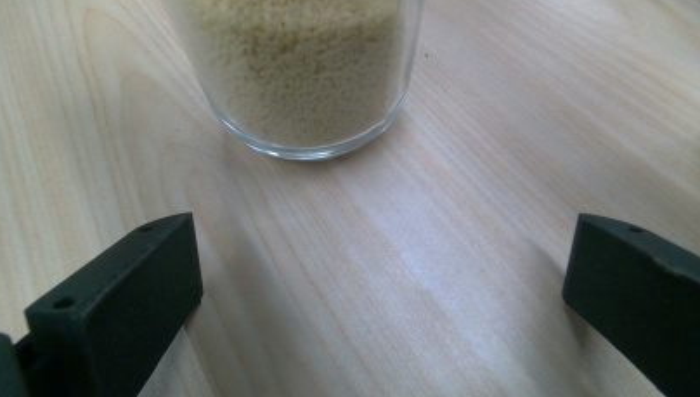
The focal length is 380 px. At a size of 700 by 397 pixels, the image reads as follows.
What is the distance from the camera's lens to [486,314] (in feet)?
0.292

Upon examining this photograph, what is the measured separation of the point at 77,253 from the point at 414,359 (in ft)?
0.286

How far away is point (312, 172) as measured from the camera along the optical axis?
10.7 centimetres

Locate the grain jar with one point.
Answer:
(305, 66)

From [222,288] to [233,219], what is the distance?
18mm

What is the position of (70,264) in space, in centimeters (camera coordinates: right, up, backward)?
(-7.0, -1.6, -9.3)

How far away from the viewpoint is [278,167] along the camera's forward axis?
107 millimetres

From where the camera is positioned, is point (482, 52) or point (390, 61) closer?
point (390, 61)

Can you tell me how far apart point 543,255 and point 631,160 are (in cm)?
4.6

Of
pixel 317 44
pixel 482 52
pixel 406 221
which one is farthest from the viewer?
pixel 482 52

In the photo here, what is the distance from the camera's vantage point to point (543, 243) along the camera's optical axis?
9.8cm

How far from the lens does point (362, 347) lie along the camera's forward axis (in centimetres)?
8.6

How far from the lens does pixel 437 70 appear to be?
12.7 cm

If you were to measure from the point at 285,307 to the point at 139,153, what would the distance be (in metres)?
0.063

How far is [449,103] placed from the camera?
0.120 m

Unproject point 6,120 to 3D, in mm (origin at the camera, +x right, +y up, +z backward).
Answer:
(-104, 23, -112)

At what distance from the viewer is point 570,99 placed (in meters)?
0.122

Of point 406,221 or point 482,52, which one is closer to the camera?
point 406,221
